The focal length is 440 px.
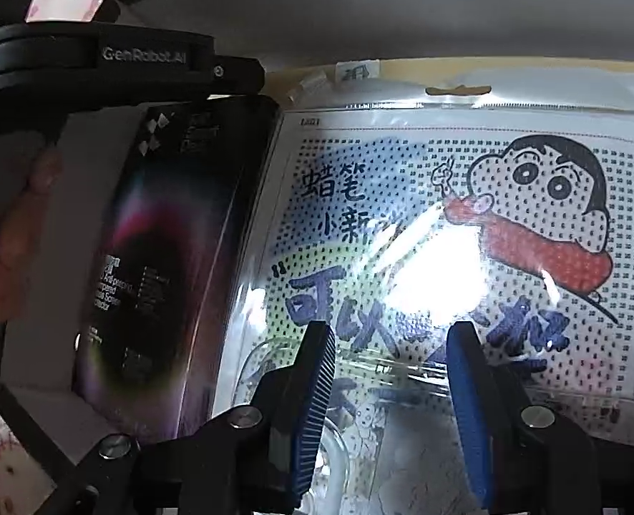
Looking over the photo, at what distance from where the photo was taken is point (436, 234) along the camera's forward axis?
151 millimetres

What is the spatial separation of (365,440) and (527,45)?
184 mm

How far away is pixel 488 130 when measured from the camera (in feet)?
0.49

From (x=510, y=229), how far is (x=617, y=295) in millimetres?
43

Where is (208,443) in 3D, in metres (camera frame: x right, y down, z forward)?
(-0.022, 0.035, 0.077)

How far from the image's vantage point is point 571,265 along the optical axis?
0.12m

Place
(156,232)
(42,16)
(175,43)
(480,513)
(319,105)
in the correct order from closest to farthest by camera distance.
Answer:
(480,513), (175,43), (319,105), (156,232), (42,16)

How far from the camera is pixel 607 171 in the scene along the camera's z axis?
4.88 inches

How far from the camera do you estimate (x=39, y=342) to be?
0.22 m

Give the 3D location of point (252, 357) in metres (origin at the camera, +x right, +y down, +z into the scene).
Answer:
(-0.027, 0.041, 0.179)

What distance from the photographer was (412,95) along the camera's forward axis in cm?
17.8

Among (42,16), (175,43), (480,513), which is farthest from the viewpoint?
(42,16)

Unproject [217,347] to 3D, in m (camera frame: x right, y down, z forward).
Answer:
(-0.044, 0.040, 0.189)

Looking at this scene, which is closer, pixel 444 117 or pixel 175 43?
pixel 175 43

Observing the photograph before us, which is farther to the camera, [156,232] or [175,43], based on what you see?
[156,232]

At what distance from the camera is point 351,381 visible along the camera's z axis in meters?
0.15

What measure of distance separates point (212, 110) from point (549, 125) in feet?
0.54

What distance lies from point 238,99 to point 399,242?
117 millimetres

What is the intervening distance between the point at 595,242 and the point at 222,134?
0.571ft

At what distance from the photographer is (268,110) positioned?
0.20 m

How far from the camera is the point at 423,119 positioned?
0.538 ft

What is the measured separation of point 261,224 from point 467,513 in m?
0.14

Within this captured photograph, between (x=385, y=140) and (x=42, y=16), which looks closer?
(x=385, y=140)
